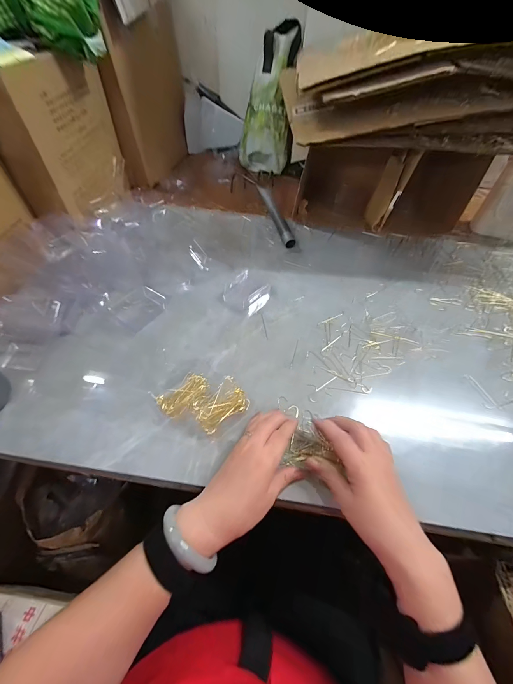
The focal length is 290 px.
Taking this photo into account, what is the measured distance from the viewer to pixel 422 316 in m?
0.512

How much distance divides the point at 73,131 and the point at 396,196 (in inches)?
25.33

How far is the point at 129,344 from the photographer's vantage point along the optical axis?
46.4 centimetres

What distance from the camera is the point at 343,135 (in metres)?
0.461

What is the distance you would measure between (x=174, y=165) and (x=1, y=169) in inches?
20.01

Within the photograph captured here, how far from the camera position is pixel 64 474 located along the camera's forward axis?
68.9 centimetres

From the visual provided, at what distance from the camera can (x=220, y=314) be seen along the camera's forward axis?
1.629 feet

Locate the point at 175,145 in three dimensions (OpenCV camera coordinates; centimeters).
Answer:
(-24.2, -58.9, 87.8)

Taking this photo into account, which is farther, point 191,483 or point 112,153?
point 112,153

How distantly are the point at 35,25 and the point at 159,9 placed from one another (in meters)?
0.378

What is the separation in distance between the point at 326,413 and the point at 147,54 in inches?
35.17

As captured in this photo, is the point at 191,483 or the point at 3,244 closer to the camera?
the point at 191,483

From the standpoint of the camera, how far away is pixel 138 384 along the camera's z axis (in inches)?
16.42

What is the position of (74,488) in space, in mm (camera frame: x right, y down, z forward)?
(-429, 346, 693)

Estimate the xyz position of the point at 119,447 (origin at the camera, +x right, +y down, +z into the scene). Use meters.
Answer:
(-0.170, 0.131, 0.364)

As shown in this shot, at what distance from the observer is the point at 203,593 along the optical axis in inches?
15.67

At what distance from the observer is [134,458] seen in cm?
35.7

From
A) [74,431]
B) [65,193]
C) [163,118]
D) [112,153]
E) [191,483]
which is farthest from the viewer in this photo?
[163,118]

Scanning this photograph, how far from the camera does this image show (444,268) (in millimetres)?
601

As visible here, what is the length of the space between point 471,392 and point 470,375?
0.031 metres

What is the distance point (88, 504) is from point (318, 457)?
556 mm

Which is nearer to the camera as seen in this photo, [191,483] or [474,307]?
[191,483]

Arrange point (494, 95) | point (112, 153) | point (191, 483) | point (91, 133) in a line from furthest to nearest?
point (112, 153) → point (91, 133) → point (494, 95) → point (191, 483)
